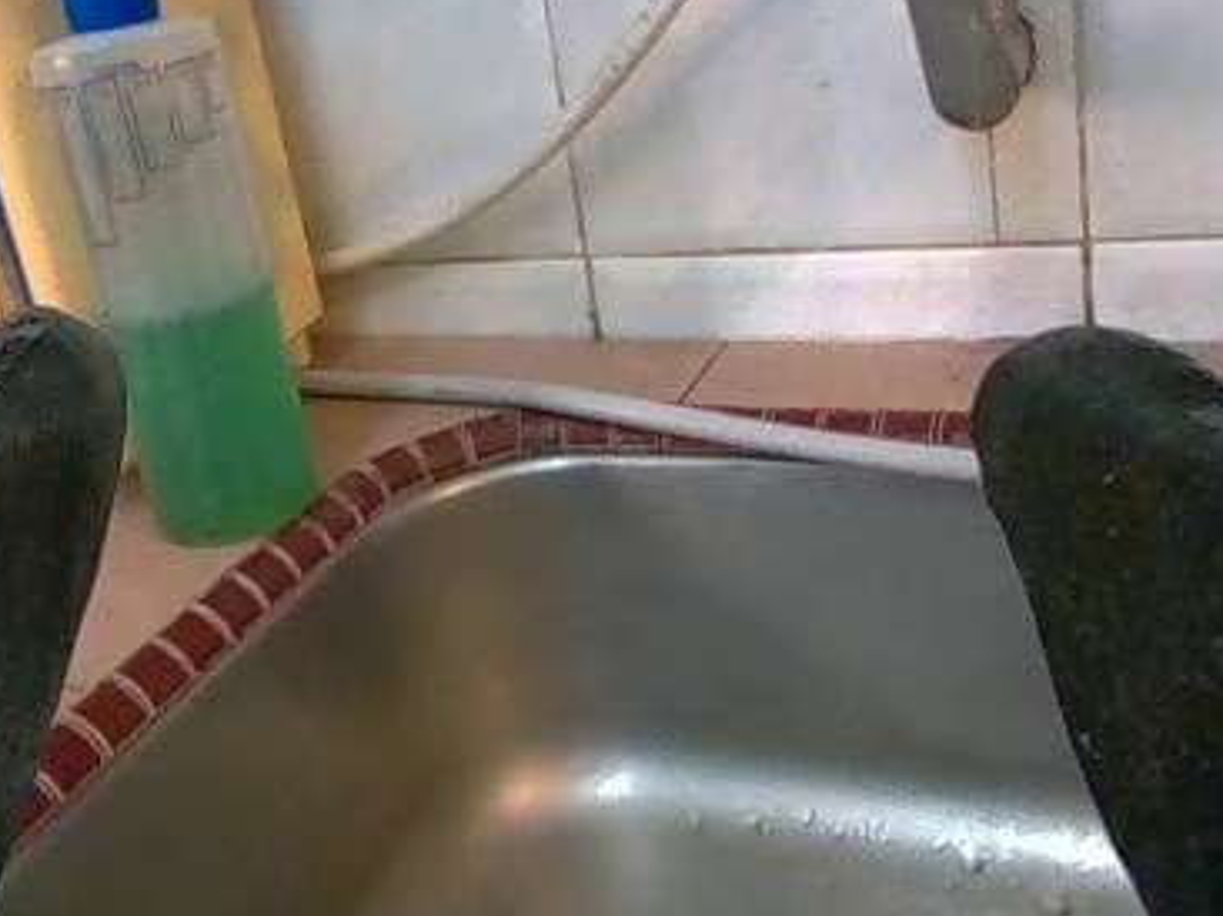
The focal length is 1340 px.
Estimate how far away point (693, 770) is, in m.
0.488
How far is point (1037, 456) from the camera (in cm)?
9.3
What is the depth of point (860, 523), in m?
0.436
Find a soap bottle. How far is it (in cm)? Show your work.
Pixel: (142, 98)
Edges: (93, 248), (250, 204)
Size in pixels = √((250 - 93)² + (248 - 204)²) = 163 px
Physical size ≈ 5.1 cm
Distance from the camera = focal length × physical size / size in pixels = 1340 × 5.1 / 163 = 41.9 cm
